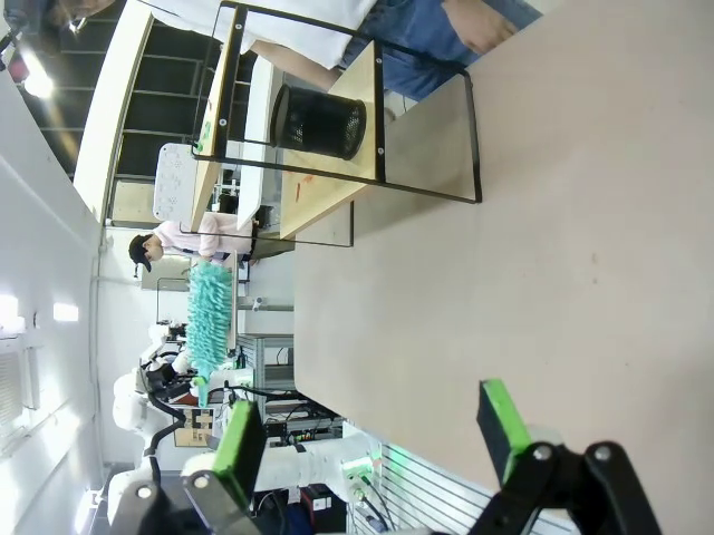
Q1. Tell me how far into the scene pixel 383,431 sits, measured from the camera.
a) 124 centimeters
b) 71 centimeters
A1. b)

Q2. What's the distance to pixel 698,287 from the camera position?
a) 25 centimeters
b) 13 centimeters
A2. a)

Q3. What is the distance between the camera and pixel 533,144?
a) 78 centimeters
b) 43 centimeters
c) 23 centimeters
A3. b)

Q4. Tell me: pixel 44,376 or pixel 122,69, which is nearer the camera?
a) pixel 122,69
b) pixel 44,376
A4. b)

